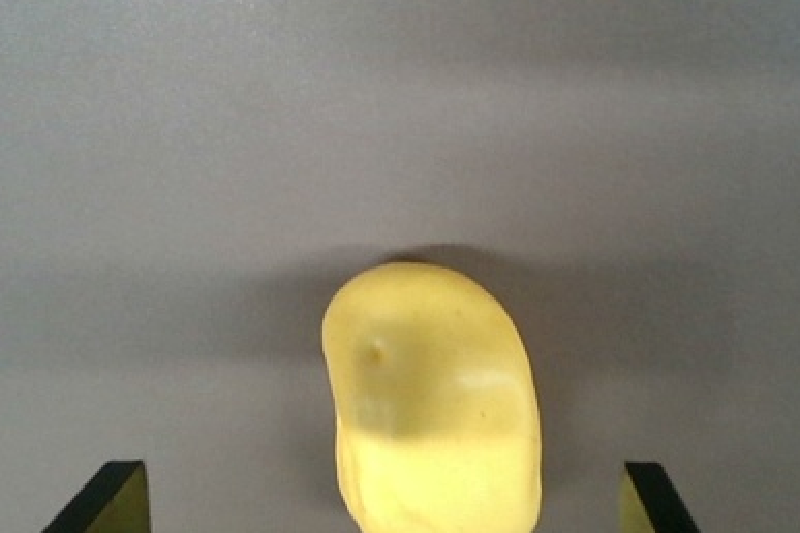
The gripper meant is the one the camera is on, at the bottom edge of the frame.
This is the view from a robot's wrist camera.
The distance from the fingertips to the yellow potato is 0.033 m.
